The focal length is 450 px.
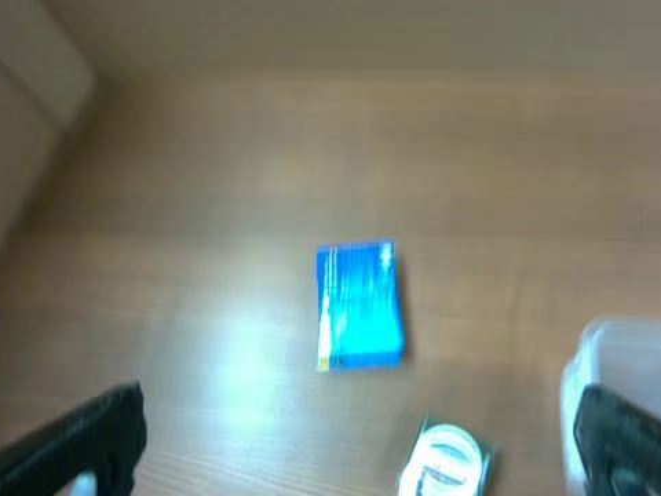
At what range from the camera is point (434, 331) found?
44.3 cm

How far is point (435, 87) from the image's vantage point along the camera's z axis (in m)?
0.59

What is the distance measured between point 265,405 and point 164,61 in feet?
1.72

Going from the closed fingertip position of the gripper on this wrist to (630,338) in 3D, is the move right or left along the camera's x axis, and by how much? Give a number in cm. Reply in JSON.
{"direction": "right", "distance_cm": 22.2}

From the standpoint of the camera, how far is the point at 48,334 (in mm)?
532

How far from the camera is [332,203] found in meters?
0.54

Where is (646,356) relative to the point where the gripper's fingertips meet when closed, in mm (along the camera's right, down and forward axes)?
(251, 54, 248)

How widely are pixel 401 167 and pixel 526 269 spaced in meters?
0.19

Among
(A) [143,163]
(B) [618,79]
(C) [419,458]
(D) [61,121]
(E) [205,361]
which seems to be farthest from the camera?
(D) [61,121]

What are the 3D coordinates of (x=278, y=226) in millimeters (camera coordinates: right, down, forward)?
(-60, -25, 540)

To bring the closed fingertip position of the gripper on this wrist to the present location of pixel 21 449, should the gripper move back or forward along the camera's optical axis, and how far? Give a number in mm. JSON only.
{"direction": "back", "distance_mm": 26}

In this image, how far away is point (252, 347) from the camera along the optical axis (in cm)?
47.5

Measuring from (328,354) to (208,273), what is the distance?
0.613 feet

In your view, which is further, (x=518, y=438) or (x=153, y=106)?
(x=153, y=106)

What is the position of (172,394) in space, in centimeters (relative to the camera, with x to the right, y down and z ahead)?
(-16.1, 15.0, 46.9)

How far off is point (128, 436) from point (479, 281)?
1.361 ft

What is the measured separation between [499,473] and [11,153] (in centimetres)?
68.6

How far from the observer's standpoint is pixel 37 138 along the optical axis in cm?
64.5

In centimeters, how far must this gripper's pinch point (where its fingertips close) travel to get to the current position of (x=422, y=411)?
34.7

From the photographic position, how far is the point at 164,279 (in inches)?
21.13

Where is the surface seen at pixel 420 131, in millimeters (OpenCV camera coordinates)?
(116, -148, 564)

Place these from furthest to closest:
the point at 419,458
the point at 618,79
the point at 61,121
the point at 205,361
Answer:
the point at 61,121
the point at 618,79
the point at 205,361
the point at 419,458

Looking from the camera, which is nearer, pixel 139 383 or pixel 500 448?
pixel 500 448

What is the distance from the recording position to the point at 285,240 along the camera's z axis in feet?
1.74

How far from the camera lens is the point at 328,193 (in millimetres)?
548

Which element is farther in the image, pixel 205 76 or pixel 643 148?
pixel 205 76

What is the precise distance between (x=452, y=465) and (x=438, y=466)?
0.01 metres
